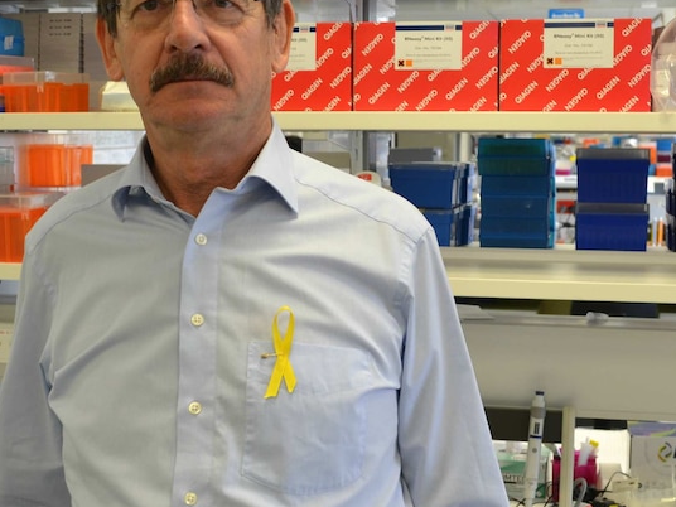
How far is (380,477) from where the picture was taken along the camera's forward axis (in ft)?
3.33

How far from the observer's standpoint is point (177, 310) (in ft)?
3.32

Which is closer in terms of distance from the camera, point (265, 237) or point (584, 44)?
point (265, 237)

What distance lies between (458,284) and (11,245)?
0.95 m

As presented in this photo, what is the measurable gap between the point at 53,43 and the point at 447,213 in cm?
100

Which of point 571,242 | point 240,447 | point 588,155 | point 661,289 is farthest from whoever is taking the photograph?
point 571,242

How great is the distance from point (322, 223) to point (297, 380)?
19 centimetres

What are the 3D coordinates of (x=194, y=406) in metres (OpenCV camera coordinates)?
(-0.16, 0.17, 0.98)

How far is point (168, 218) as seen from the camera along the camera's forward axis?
106 centimetres

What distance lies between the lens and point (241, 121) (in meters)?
1.01

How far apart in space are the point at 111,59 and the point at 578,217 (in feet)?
3.42

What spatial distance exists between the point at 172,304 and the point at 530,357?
99cm

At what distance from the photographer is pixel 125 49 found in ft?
3.39

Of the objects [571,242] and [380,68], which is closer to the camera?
[380,68]

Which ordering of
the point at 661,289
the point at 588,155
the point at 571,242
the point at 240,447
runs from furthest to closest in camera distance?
the point at 571,242 > the point at 588,155 > the point at 661,289 > the point at 240,447

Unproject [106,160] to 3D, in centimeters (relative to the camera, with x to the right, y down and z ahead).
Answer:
(-106, -43, 393)

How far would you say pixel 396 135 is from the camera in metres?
2.79

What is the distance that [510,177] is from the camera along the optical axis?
1766 millimetres

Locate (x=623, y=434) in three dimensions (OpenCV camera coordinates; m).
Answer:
(0.78, 0.50, 2.30)

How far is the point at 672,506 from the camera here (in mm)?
1844

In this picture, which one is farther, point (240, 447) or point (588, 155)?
point (588, 155)

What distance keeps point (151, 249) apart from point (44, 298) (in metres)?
0.19

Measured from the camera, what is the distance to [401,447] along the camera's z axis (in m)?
1.07
